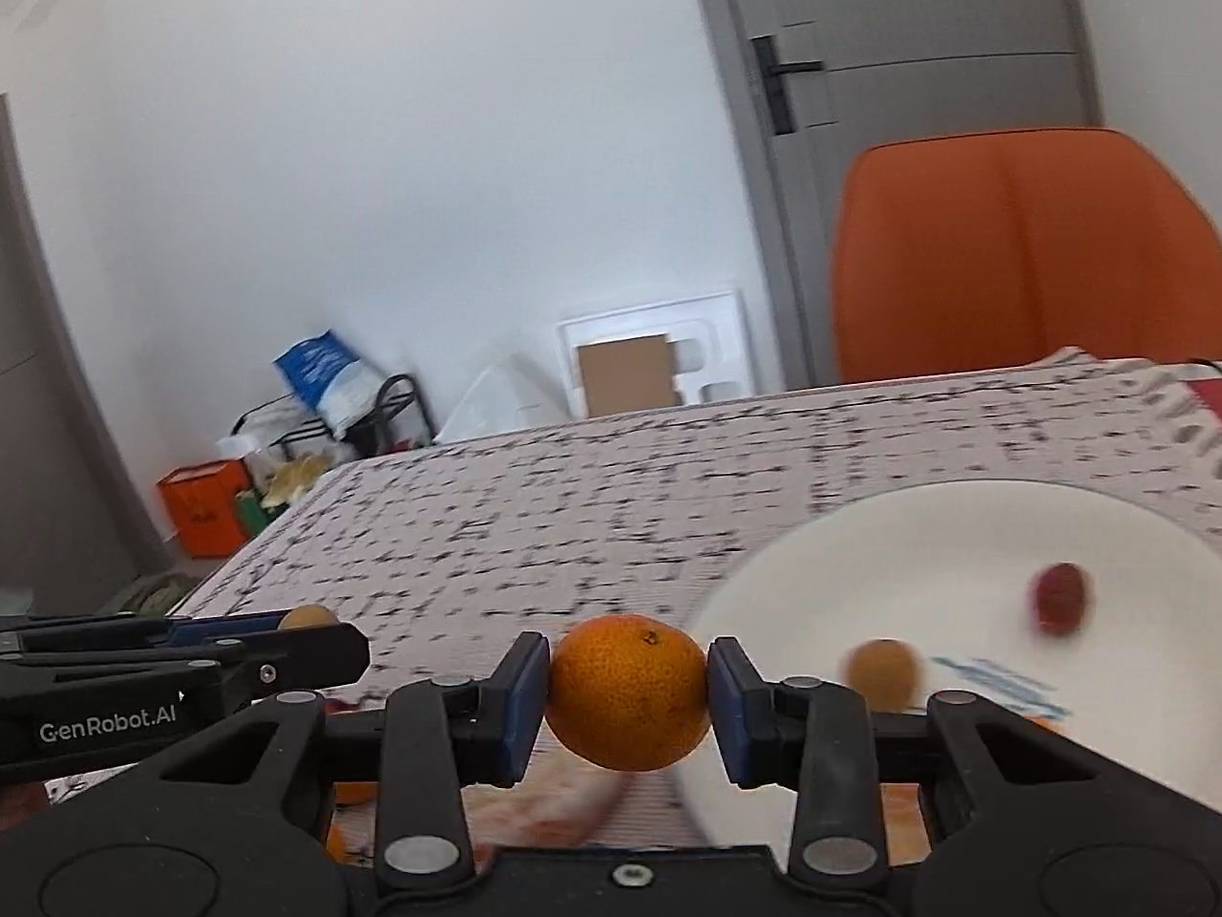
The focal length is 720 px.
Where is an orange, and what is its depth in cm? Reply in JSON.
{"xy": [630, 677], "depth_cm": 12.1}
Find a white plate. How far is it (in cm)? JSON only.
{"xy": [1171, 677], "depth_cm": 18.2}
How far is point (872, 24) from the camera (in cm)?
128.2
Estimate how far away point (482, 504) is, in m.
0.467
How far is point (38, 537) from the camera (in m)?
1.928
